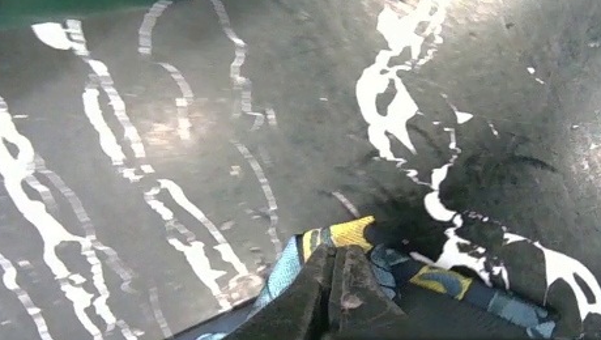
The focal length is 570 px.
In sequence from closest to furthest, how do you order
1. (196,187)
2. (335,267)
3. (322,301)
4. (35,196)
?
(322,301), (335,267), (196,187), (35,196)

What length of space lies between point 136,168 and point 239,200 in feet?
0.14

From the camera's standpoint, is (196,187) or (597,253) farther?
(196,187)

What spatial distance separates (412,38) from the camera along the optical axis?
157 millimetres

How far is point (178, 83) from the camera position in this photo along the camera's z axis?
7.58 inches

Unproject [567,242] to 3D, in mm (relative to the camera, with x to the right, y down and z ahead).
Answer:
(77, 21, 154)

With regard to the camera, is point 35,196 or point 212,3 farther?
point 35,196

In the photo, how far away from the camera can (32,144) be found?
0.745 ft

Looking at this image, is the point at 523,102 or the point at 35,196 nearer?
the point at 523,102

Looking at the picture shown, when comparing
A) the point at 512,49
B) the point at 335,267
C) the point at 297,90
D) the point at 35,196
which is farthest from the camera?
the point at 35,196

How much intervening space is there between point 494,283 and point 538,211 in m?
0.03

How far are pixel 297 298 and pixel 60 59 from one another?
0.15 meters

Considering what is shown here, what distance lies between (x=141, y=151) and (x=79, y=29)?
45 mm

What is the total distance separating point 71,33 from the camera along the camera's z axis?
20.5cm

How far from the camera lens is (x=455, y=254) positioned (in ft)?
0.55

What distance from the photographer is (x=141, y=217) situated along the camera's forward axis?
8.48 inches

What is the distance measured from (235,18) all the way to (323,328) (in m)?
0.12

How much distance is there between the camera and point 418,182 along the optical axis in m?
0.17

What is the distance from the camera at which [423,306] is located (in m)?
0.16

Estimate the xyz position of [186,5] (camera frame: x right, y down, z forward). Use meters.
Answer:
(-0.035, -0.051, 0.183)

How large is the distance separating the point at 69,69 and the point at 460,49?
13.6 centimetres

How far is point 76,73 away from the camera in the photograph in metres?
0.21

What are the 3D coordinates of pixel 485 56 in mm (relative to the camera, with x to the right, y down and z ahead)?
(50, -31, 150)
